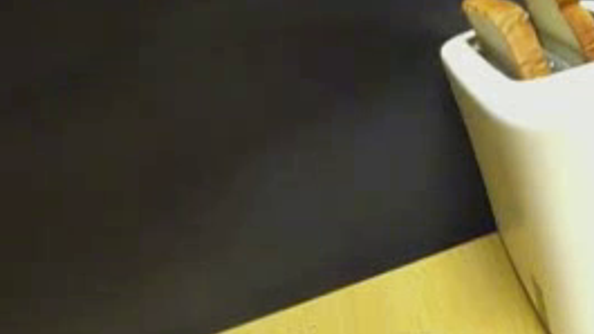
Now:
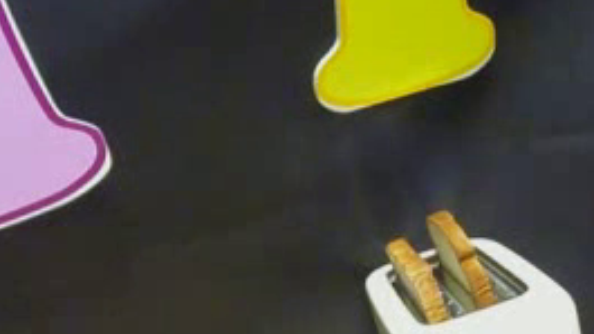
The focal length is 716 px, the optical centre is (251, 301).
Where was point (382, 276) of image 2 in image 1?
[460, 43]
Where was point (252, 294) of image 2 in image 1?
[292, 70]
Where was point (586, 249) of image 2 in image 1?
out of view
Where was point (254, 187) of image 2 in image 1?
out of view
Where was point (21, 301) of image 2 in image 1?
out of view
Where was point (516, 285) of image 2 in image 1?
out of view
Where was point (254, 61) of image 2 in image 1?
out of view
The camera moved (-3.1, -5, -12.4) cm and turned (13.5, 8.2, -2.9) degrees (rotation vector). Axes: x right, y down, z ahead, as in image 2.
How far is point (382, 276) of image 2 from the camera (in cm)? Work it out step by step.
Match in image 1: (460, 43)
Lens distortion: too large to triangulate
Estimated depth ≈ 56.4 cm
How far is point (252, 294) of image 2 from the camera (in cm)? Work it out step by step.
Match in image 1: (292, 70)
Lens distortion: too large to triangulate
Estimated depth ≈ 55.2 cm
